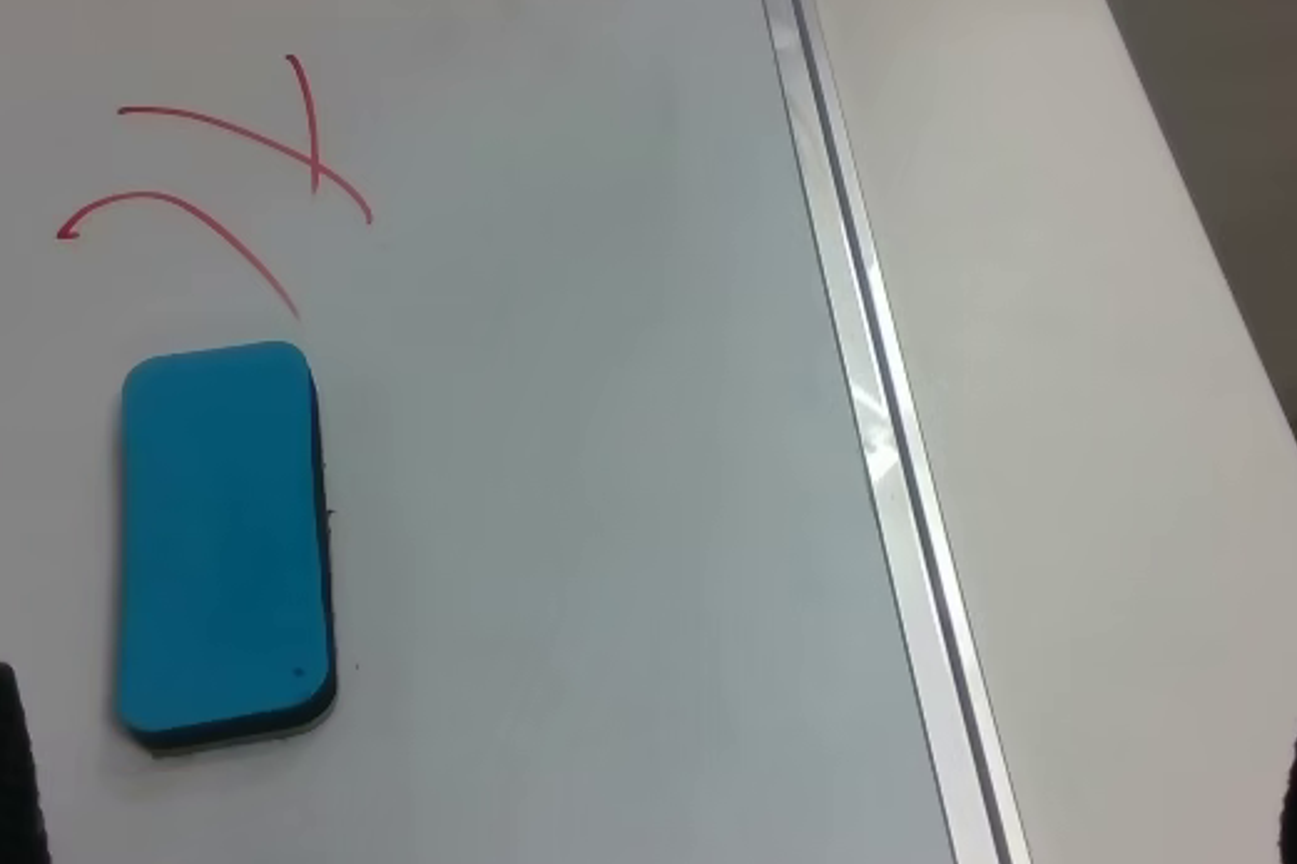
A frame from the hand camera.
Q: For a 20 mm opening, is the eraser at (x=217, y=549) narrow enough? Return a boolean.
A: False
Q: Pick the nearer of the notes at (x=250, y=135) and the eraser at (x=217, y=549).
A: The eraser is nearer the lens.
Q: How far is the eraser at (x=217, y=549) away from the cream tabletop at (x=1076, y=312)? Answer in mm.
A: Just about 274 mm.
